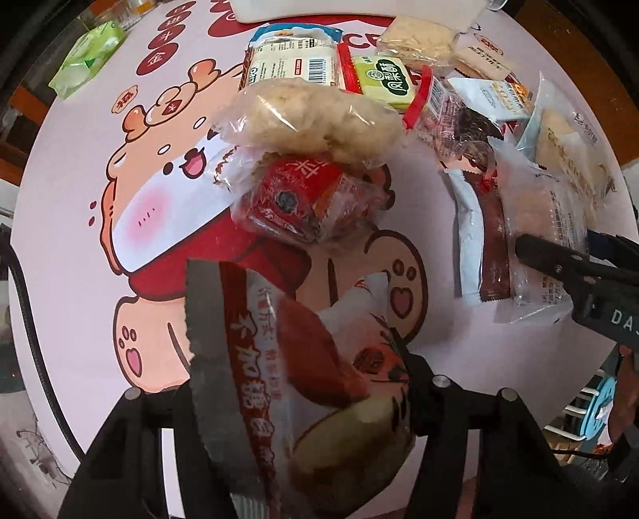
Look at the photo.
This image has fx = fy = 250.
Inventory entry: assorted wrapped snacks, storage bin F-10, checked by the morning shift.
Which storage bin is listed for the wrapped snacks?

Bin F-10

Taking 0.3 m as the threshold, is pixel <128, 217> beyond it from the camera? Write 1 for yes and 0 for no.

0

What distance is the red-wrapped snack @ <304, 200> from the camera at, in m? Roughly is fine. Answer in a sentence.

The camera is 0.10 m from the red-wrapped snack @ <304, 200>.

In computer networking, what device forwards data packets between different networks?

A router

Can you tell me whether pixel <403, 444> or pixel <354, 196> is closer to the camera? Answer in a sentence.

Pixel <403, 444> is closer to the camera.

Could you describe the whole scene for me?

A black gripper holds a packaged snack over a pale pink table printed with a cartoon animal. Many other wrapped snacks are piled toward the far and right sides of the table, and a green and white packet sits by itself at the upper left.

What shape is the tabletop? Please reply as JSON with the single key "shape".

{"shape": "round"}

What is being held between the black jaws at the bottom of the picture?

A packaged snack bag

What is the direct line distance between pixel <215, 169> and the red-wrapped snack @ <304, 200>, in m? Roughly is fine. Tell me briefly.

Around 0.05 m, point to point.

